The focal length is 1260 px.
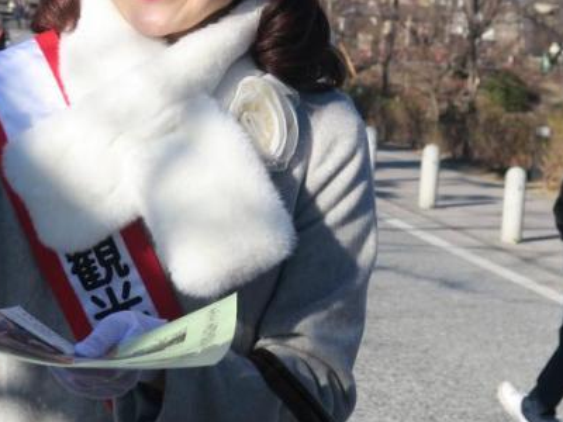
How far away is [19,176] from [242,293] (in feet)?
1.18

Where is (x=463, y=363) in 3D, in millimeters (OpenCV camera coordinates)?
(1092, 913, 7544)

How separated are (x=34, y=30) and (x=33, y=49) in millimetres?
124

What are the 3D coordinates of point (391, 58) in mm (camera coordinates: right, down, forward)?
(2443, -3376, 27612)

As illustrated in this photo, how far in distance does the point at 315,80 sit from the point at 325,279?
33 cm

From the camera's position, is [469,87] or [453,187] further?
[469,87]

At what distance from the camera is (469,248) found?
12097 mm

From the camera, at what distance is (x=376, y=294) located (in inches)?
371

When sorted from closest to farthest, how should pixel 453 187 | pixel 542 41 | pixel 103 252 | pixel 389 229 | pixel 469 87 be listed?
pixel 103 252, pixel 389 229, pixel 453 187, pixel 469 87, pixel 542 41

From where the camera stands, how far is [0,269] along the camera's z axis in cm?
188

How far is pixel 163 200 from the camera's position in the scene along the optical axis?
177 cm

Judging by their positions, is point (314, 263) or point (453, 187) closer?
point (314, 263)

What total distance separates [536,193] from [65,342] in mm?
16367

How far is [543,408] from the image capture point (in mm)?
6123

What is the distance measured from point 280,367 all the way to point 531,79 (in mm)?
27616

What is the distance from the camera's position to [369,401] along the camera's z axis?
258 inches

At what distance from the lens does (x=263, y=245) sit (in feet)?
5.77

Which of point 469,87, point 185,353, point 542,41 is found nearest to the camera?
point 185,353

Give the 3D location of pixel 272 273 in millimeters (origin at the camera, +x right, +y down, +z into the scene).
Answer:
(-13, 92, 1867)

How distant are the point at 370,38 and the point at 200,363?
95.8 feet

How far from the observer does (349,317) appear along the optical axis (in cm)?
187

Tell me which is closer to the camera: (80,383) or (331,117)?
(80,383)

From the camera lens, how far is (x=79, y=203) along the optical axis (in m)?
1.76
